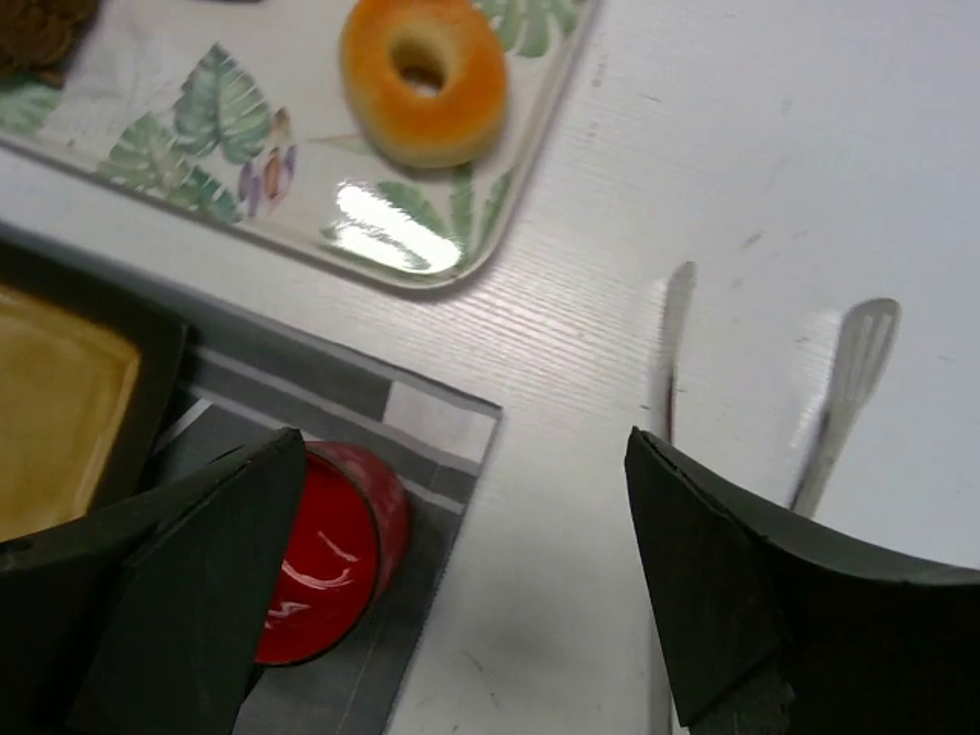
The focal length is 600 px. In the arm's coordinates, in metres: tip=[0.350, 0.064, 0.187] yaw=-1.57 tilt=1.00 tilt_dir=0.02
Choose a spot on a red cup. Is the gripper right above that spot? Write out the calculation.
Red cup: pixel (345, 552)
Where the gripper would land: (488, 443)
Offset right in the picture ≈ -0.066 m
Offset up in the picture ≈ -0.051 m
Picture right, in the arm's axes = (cos(yaw), sin(yaw)) = (cos(-1.57), sin(-1.57)) = (0.001, -1.000)
Picture up, in the arm's axes = (-sin(yaw), cos(yaw)) = (1.000, 0.001)
Move = offset right × picture right + offset up × picture up = -0.066 × (0.001, -1.000) + (-0.051) × (1.000, 0.001) = (-0.051, 0.066) m
New position = tip + move = (0.350, 0.064) + (-0.051, 0.066) = (0.299, 0.130) m
Distance to move = √((-0.051)² + 0.066²) = 0.083 m
Lined up (within 0.02 m)? 0.083 ≥ 0.02, so no
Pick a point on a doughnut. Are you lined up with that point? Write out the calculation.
Doughnut: pixel (444, 39)
Where the gripper would land: (488, 443)
Offset right in the picture ≈ -0.021 m
Offset up in the picture ≈ 0.199 m
Picture right, in the arm's axes = (cos(yaw), sin(yaw)) = (cos(-1.57), sin(-1.57)) = (0.001, -1.000)
Picture up, in the arm's axes = (-sin(yaw), cos(yaw)) = (1.000, 0.001)
Move = offset right × picture right + offset up × picture up = -0.021 × (0.001, -1.000) + 0.199 × (1.000, 0.001) = (0.199, 0.021) m
New position = tip + move = (0.350, 0.064) + (0.199, 0.021) = (0.549, 0.085) m
Distance to move = √(0.199² + 0.021²) = 0.200 m
Lined up (within 0.02 m)? 0.200 ≥ 0.02, so no
